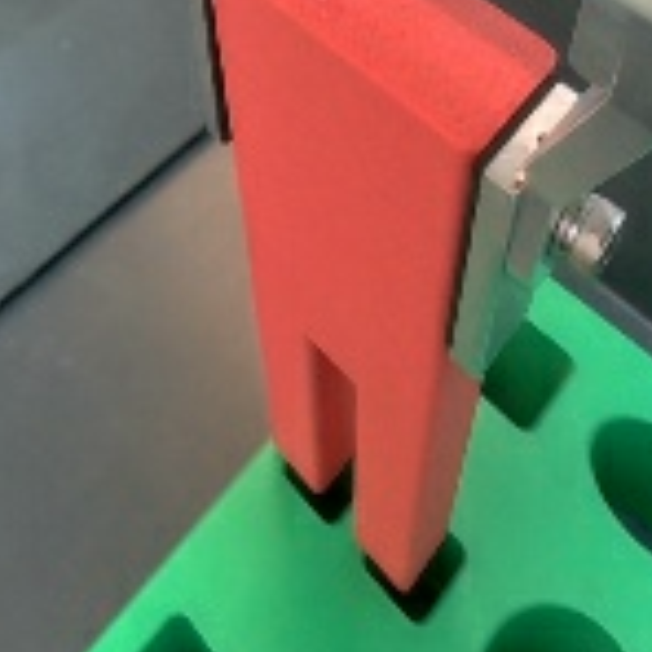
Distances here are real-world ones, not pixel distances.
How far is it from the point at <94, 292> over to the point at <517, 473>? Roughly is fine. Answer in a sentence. distance from the point at <94, 292> to the point at <517, 473> is roughly 222 mm
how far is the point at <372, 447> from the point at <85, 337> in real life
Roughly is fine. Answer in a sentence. The Euclidean distance from the point at <85, 337> to the point at <372, 447> measures 210 mm.
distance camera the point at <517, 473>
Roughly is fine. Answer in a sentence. From the viewpoint of this photo, the point at <517, 473> is 240 mm away.
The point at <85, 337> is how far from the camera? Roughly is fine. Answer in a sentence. The range from the camera to the point at <85, 337> is 338 mm.
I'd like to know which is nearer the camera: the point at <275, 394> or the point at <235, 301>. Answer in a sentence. Looking at the point at <275, 394> and the point at <235, 301>, the camera sits closer to the point at <275, 394>.
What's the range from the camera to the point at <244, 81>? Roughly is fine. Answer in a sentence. Measured from the camera, the point at <244, 81> is 134 mm away.
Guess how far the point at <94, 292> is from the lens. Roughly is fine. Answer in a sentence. Relative to the camera, the point at <94, 292> sits at a depth of 351 mm.
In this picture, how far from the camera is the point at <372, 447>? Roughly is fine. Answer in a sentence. Measured from the camera, the point at <372, 447> is 174 mm away.
